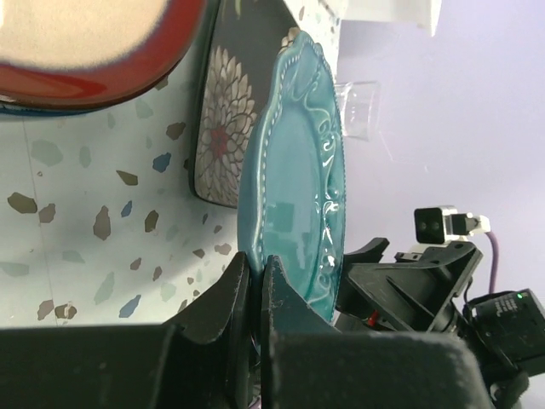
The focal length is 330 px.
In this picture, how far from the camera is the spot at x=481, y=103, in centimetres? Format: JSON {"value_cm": 54.4}
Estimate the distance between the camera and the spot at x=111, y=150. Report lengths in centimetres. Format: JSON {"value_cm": 19.2}
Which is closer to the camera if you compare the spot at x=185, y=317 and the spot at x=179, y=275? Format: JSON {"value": "spot at x=185, y=317"}
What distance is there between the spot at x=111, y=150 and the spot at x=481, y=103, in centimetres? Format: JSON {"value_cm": 57.6}
